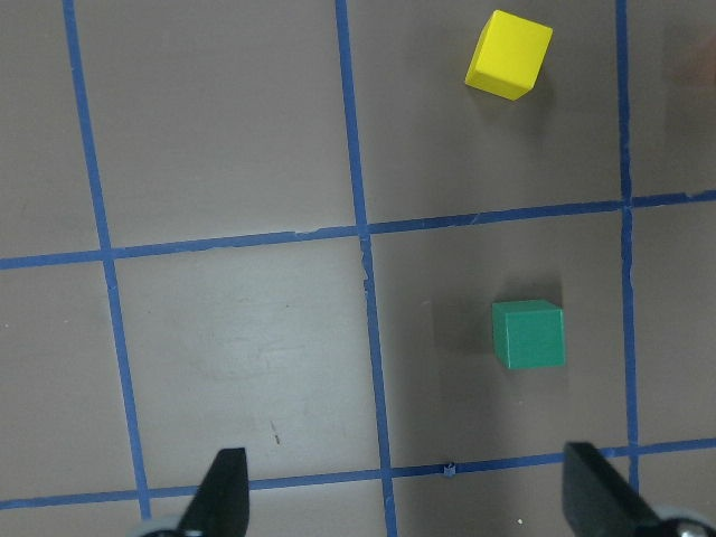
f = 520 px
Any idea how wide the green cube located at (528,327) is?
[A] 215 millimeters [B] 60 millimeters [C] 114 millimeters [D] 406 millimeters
[B] 60 millimeters
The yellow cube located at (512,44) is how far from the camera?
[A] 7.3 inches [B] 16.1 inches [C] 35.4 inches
[B] 16.1 inches
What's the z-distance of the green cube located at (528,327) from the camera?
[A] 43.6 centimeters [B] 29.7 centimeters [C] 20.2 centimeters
[A] 43.6 centimeters
